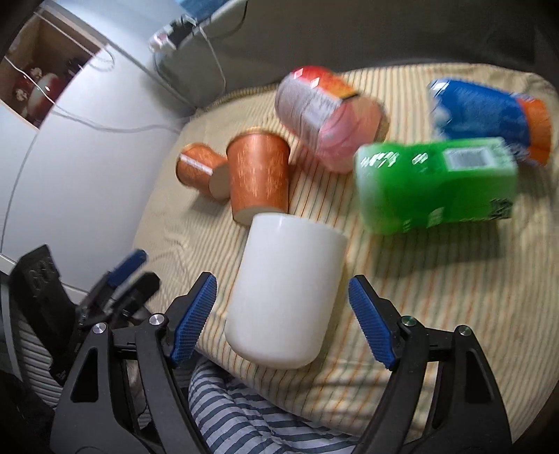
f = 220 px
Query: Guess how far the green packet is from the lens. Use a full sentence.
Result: The z-distance from the camera to the green packet is 0.100 metres.
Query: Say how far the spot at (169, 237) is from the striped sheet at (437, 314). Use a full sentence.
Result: Measured point to point, the spot at (169, 237) and the striped sheet at (437, 314) are 0.377 metres apart.
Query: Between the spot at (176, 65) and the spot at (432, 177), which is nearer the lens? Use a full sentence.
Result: Of the spot at (176, 65) and the spot at (432, 177), the one nearer the lens is the spot at (432, 177).
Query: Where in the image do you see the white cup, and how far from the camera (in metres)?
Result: (287, 293), 0.116 metres
